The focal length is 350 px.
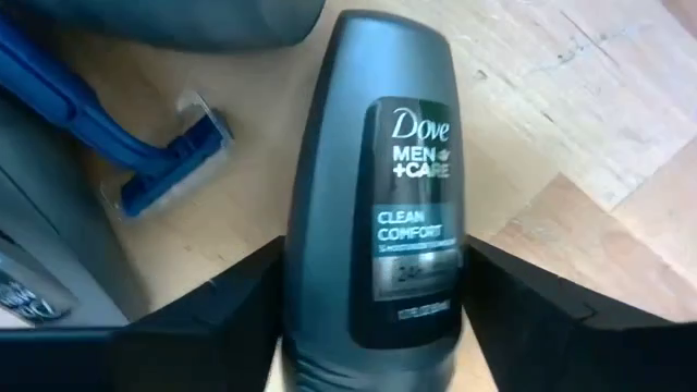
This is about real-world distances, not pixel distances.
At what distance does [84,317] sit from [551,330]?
0.394 feet

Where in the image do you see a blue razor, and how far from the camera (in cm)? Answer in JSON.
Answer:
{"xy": [130, 152], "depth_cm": 9.3}

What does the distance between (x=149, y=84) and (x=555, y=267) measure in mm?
131

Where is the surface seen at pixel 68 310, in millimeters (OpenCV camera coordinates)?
(-77, 32, 98)

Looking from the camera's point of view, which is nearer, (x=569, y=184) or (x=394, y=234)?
(x=394, y=234)

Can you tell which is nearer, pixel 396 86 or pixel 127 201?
pixel 396 86

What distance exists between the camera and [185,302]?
0.214 ft

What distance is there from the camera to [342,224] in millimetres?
77

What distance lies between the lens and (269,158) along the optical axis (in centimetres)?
10.3

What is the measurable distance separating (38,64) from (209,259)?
0.219ft

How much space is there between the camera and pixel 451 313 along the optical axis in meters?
0.086

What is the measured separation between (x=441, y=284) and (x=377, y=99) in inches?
1.76

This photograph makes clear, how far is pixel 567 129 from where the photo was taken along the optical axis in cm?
9.5

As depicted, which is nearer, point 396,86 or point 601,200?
point 396,86

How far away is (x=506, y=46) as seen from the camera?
0.090 meters

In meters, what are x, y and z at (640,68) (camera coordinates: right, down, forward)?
(0.075, -0.033, 0.090)

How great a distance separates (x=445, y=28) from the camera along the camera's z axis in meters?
0.090

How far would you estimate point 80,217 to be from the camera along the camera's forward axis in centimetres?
9.7
